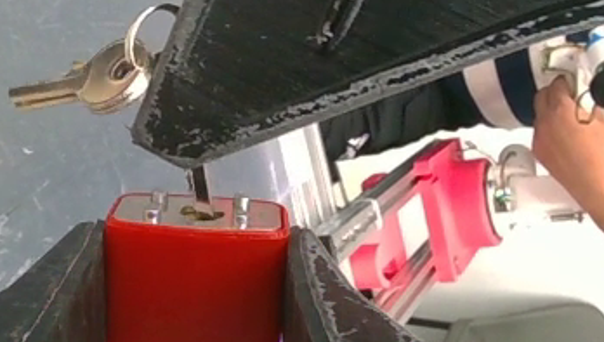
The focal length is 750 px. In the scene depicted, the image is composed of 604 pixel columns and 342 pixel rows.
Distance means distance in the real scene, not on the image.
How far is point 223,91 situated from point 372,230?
652 mm

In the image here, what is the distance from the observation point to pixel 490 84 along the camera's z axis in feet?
3.205

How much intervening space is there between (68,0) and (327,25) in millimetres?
376

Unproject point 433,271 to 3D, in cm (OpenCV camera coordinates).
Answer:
(15.3, 11.8, 91.5)

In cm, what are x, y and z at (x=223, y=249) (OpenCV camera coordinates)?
(-1.4, 1.3, 12.9)

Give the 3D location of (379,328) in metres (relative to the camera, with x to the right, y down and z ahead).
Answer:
(0.009, 0.018, 0.089)

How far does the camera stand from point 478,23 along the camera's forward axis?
114 millimetres

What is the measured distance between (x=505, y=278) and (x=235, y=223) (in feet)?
8.283

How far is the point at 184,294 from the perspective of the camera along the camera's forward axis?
0.130m

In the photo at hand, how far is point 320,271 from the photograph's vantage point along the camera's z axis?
0.379 feet

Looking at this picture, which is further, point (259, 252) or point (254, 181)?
point (254, 181)

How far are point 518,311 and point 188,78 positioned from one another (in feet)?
8.400

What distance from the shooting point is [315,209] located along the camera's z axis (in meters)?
0.722

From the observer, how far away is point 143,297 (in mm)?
102

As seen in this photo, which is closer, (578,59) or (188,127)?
(188,127)

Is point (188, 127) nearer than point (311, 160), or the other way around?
point (188, 127)

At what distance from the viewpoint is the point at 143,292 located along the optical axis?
0.341ft

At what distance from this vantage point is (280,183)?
2.182 ft

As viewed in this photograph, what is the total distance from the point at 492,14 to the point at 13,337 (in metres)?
0.080

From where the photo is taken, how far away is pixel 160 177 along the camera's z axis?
51.2 centimetres

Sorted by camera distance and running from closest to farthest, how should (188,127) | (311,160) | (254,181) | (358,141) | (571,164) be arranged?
(188,127) → (254,181) → (311,160) → (571,164) → (358,141)

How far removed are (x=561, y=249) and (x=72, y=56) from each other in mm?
2254

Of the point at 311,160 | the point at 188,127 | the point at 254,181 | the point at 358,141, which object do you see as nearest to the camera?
the point at 188,127
